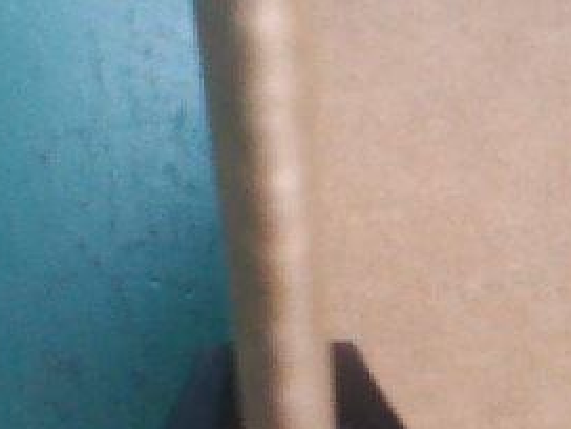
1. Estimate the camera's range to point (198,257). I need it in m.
The distance from the camera to point (198,257) is 0.290 m.
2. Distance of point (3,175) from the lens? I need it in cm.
The distance from the camera to point (3,175) is 28.6 cm.
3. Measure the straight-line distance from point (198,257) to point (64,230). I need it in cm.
A straight line from point (198,257) to point (64,230) would be 3.8 cm long.
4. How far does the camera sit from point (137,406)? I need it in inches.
Looking through the camera, point (137,406) is about 11.3 in away.
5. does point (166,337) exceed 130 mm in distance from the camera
Yes
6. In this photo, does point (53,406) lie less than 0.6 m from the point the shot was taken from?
Yes
